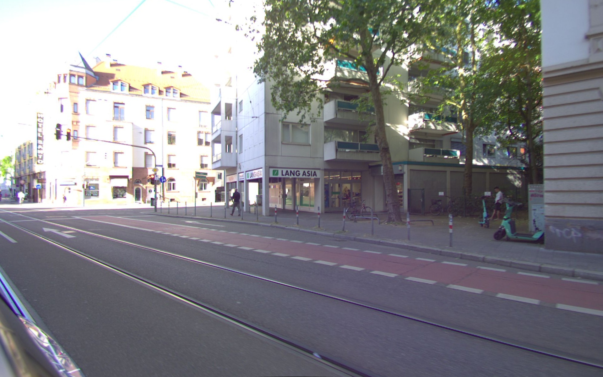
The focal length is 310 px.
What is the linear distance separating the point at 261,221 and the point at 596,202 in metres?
13.5

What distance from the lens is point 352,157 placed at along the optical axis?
2175 cm

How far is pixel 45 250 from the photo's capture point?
8.23 metres

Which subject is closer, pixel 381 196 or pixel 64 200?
pixel 381 196

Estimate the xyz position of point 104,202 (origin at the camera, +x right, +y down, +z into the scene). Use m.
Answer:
(-27.12, 2.02, 44.20)

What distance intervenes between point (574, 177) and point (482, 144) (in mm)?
25254

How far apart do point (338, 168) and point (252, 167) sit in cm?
644

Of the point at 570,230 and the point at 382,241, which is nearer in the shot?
the point at 570,230

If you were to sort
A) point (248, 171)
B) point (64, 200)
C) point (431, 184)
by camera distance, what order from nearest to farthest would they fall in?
point (431, 184), point (248, 171), point (64, 200)

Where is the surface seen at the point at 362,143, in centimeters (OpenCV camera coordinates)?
(515, -336, 2438)

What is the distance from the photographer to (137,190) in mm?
46362

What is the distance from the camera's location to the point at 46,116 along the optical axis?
1885 inches

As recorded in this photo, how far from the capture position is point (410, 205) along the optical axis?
2065 cm

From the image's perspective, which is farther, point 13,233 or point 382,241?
point 13,233

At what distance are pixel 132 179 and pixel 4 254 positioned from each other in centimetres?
4129

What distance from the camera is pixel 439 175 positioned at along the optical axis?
866 inches

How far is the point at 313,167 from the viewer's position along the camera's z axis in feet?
72.9

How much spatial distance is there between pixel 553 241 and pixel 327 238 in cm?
645

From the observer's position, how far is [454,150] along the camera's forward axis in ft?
86.0

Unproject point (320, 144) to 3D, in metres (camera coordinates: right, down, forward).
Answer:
(1.72, -2.97, 22.50)

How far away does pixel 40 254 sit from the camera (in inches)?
309

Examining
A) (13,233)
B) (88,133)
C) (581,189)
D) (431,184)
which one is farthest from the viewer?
(88,133)

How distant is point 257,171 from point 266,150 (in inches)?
88.7
